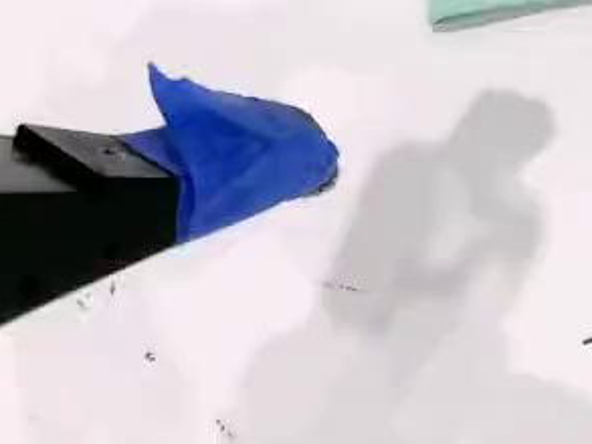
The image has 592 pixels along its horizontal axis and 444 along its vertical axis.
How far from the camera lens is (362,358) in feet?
0.527

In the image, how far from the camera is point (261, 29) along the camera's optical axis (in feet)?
0.546

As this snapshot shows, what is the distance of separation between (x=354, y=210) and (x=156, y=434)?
0.258 ft

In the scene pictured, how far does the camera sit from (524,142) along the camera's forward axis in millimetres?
137

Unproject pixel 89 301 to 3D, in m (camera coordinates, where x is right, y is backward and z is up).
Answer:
(-0.052, -0.207, -0.020)

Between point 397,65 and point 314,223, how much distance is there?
1.44 inches

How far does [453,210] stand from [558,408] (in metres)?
0.040

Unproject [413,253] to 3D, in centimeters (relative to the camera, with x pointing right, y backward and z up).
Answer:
(2.3, -15.2, -0.6)

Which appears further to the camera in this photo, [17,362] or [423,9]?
[17,362]

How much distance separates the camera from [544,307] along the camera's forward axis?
0.138 m

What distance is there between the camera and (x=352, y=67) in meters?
0.155

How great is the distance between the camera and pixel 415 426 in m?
0.154

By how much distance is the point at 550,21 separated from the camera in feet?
0.434

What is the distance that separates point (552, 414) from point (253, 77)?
8.9cm

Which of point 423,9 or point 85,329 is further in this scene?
point 85,329

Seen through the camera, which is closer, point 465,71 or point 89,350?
point 465,71

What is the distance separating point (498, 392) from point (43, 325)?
5.01 inches

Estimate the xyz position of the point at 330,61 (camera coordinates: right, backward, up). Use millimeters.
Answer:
(7, -157, 32)

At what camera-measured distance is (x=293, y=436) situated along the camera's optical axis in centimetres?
17.2

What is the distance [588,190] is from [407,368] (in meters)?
0.050

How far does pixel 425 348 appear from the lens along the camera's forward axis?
0.152m
